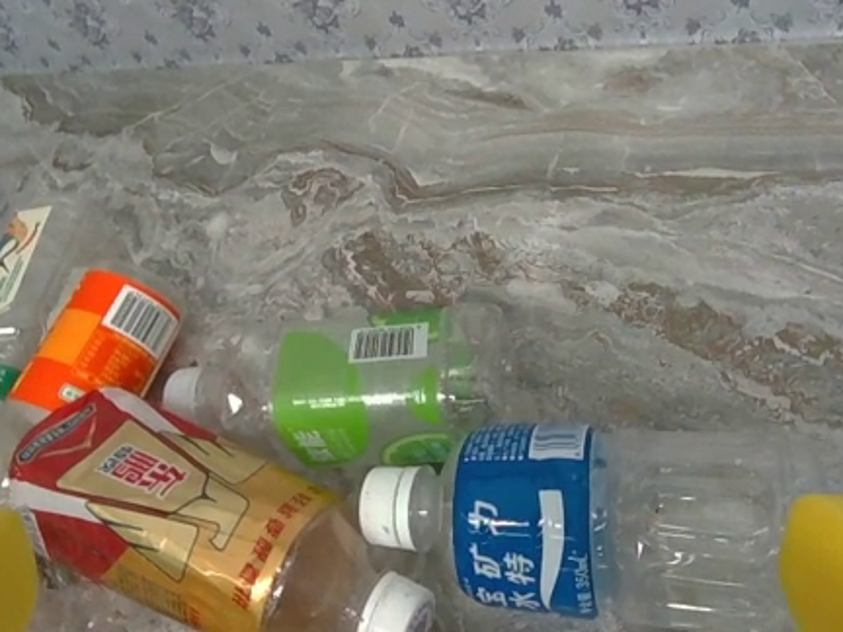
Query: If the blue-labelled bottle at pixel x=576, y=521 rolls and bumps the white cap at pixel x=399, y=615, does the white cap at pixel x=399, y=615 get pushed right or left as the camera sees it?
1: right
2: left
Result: 2
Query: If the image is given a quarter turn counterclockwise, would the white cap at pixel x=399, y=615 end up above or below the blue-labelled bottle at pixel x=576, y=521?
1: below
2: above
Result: 1
